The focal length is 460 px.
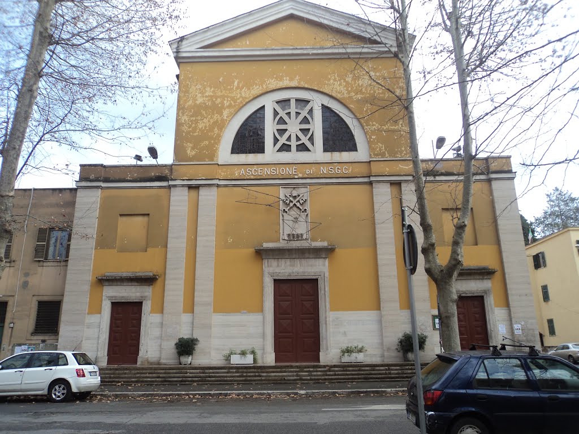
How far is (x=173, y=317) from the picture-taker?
18.0 metres

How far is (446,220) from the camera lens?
19234mm

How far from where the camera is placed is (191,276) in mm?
18578

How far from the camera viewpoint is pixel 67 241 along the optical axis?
2064cm

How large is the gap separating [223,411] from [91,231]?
38.2 ft

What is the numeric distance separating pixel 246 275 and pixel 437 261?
856 centimetres

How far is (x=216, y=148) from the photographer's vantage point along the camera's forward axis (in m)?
20.0

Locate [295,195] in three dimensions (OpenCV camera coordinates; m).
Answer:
(0.25, -0.90, 19.34)

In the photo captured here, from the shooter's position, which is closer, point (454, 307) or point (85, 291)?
point (454, 307)

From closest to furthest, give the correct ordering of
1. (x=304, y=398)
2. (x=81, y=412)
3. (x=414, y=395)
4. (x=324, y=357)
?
(x=414, y=395)
(x=81, y=412)
(x=304, y=398)
(x=324, y=357)

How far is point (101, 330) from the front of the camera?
18.2m

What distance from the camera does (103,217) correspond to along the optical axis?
19500 mm

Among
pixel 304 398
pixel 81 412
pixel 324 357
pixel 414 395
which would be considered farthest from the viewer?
pixel 324 357

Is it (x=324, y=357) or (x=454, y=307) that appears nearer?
(x=454, y=307)

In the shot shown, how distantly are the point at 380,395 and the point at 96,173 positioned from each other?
14.8m

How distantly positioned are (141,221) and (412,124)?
1210 centimetres

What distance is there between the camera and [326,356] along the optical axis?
58.1ft

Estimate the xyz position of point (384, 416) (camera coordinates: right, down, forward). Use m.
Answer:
(2.01, 4.22, 9.66)

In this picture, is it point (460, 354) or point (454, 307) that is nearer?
point (460, 354)

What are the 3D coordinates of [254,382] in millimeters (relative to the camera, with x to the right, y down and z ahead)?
(-1231, 5780, 15891)

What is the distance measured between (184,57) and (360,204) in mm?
10631

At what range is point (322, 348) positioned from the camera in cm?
1786

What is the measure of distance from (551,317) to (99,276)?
32.1 m
